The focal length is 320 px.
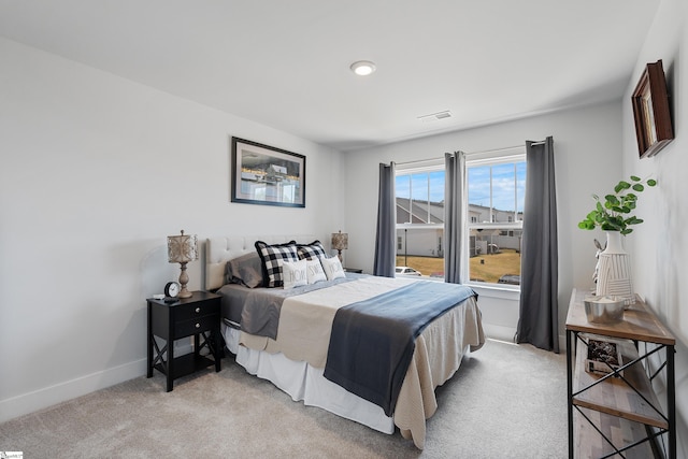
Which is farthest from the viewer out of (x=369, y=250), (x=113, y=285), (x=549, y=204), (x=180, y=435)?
(x=369, y=250)

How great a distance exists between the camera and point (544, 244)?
346cm

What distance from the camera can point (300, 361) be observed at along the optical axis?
8.12ft

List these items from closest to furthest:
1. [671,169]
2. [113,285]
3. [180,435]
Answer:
1. [671,169]
2. [180,435]
3. [113,285]

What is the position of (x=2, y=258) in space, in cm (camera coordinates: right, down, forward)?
(-232, 20, 217)

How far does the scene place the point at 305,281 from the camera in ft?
10.8

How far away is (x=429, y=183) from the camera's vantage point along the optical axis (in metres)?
4.62

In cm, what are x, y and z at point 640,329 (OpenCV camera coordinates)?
(134, 45, 145)

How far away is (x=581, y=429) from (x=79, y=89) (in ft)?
13.6

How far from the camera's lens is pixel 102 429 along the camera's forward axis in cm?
207

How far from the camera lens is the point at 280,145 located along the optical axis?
4184mm

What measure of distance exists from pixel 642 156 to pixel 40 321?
4372 millimetres

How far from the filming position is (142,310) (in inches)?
114

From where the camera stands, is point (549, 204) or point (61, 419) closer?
point (61, 419)

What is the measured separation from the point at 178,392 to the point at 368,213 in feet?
11.1

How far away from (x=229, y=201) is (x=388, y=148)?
2.47 meters

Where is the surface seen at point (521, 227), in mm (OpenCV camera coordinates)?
(2116, -26, 3805)

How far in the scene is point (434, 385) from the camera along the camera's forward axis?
7.37 ft

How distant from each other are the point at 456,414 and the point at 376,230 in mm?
2904

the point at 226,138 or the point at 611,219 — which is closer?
the point at 611,219

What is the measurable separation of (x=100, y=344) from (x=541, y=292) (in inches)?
168

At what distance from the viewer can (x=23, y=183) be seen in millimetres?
2258

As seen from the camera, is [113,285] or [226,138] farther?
[226,138]
